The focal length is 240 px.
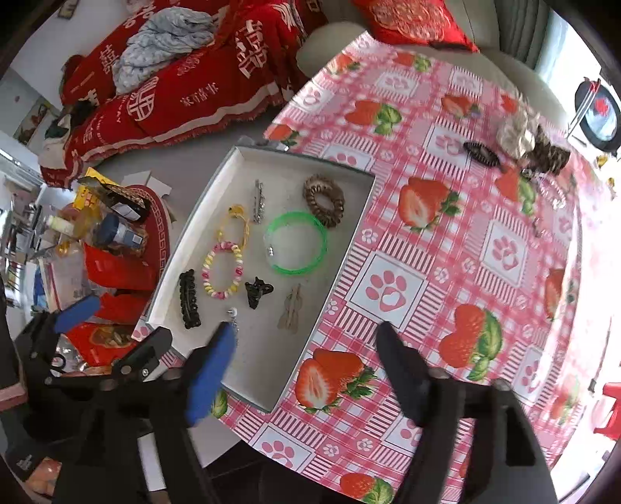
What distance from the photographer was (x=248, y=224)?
29.8cm

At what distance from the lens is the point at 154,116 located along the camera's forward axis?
90.0 cm

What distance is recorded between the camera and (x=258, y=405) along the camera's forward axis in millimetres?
221

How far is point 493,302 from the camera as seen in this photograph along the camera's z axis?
0.22 m

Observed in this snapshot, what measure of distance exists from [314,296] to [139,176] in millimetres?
1222

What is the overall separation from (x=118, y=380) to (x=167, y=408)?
0.06 meters

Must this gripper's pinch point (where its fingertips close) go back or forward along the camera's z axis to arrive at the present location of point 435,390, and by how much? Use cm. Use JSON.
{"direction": "back", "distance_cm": 6.8}

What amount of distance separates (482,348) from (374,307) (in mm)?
148

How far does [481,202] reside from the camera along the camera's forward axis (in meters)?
0.25

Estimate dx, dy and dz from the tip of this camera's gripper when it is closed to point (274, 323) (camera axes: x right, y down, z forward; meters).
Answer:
(-0.035, 0.031, 0.138)

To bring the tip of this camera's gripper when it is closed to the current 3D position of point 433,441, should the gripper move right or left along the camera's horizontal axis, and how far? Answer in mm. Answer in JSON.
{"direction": "right", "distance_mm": 32}

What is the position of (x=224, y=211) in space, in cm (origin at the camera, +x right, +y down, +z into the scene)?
(-11.3, -7.5, 32.1)

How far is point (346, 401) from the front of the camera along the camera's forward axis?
234mm

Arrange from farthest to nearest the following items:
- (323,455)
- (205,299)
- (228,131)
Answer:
(228,131), (205,299), (323,455)

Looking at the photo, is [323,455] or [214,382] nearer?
[214,382]

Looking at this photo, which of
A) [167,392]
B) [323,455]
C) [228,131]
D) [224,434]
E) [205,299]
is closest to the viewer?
[167,392]

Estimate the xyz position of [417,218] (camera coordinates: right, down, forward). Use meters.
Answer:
(0.139, -0.057, 0.265)

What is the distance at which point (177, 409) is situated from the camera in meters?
0.06

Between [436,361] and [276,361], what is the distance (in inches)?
7.21

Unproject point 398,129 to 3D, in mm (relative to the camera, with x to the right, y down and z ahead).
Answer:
(143, -206, 301)

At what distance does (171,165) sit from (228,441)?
144.2 centimetres

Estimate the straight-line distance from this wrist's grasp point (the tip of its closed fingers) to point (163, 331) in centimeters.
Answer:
9.5

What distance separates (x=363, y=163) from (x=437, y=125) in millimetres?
158

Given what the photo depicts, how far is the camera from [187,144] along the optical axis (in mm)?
1150

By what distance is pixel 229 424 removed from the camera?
0.25m

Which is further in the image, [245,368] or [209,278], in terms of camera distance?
[209,278]

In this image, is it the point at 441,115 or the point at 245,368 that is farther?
the point at 441,115
